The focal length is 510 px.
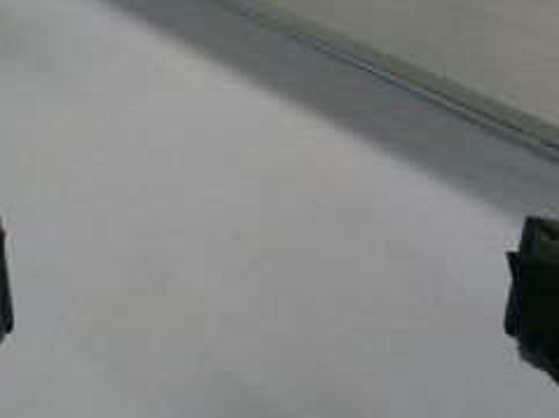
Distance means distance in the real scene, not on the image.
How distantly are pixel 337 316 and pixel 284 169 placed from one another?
0.250 feet

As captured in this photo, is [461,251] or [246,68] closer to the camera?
[461,251]

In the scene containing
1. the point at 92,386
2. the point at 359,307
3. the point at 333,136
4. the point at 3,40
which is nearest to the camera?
the point at 92,386

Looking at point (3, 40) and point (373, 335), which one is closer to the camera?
point (373, 335)

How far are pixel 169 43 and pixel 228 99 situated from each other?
2.52 inches

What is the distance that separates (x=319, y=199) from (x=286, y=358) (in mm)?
75

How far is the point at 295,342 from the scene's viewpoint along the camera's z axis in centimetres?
18.5

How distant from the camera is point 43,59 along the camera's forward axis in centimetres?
28.5

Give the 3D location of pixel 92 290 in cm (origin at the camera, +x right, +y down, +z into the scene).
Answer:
(-7.4, 3.2, 19.3)

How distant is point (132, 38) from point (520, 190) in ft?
0.74

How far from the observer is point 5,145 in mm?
240

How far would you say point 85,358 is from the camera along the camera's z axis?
0.18 meters

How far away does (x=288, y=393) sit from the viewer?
173 mm

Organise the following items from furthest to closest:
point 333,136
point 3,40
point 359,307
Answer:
point 3,40 → point 333,136 → point 359,307

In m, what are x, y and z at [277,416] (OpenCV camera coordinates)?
(-0.001, 0.068, 0.168)

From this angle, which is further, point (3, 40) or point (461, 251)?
point (3, 40)

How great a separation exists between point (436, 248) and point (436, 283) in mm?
16

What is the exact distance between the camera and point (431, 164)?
24.3cm

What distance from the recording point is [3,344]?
17.7 cm

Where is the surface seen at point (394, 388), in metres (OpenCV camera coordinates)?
(0.037, 0.060, 0.177)

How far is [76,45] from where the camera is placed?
0.968 feet

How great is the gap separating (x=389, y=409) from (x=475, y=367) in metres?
0.04

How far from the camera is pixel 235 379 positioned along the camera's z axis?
17.5 cm
